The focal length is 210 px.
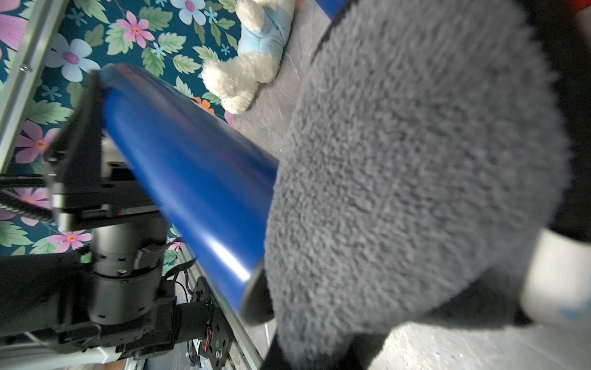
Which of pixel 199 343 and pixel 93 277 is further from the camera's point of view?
pixel 199 343

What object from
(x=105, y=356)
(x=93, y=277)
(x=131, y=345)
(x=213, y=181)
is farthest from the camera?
(x=131, y=345)

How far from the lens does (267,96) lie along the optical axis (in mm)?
500

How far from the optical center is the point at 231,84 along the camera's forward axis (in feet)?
1.308

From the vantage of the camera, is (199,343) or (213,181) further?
(199,343)

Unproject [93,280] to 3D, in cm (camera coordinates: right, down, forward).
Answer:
(-18.6, 8.2, 18.2)

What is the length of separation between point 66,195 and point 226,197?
0.433 ft

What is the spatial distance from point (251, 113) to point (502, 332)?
54.7cm

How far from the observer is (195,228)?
8.7 cm

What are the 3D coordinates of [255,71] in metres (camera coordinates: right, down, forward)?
(-0.103, -0.212, 0.433)

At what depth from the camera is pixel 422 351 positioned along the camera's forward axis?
186 millimetres

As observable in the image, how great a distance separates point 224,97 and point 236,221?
0.396 m

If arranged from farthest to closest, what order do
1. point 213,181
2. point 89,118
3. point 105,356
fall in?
1. point 105,356
2. point 89,118
3. point 213,181

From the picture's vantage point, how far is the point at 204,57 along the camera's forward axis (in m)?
0.588

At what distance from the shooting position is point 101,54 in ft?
1.514

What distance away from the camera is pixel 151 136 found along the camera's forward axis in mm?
117

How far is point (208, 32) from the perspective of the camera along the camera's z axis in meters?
0.579

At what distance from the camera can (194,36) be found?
0.560 meters

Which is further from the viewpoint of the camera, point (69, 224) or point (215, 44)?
point (215, 44)

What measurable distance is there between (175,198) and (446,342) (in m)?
0.233

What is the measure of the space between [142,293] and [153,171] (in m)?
0.161

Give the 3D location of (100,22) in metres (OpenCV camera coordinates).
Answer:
(-0.444, -0.319, 0.448)

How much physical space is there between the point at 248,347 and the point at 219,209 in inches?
14.68
